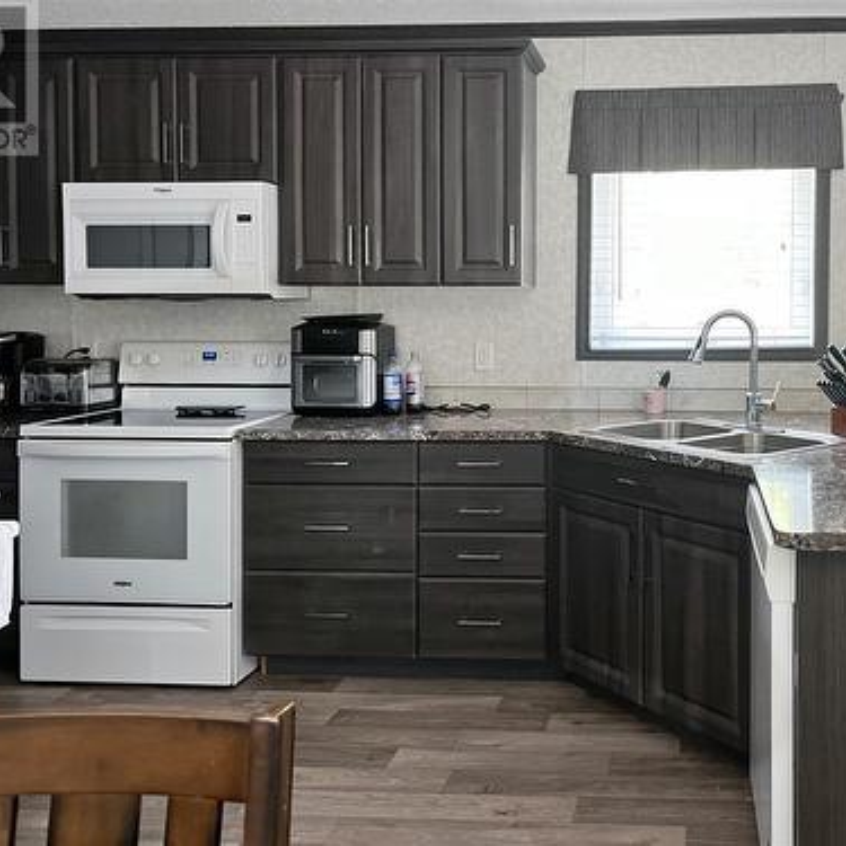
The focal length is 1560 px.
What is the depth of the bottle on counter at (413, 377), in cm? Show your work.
Endpoints: (413, 352), (414, 409)
Physical size ≈ 20.2 cm
Size in pixels = √((414 - 413)² + (409 - 352)²) = 57 px
Depth = focal length × physical size / size in pixels = 1560 × 20.2 / 57 = 552.8 cm
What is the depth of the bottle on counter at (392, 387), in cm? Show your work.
Endpoints: (393, 355), (393, 413)
Physical size ≈ 20.0 cm
Size in pixels = 413 - 355 = 58 px
Depth = focal length × physical size / size in pixels = 1560 × 20.0 / 58 = 537.9 cm
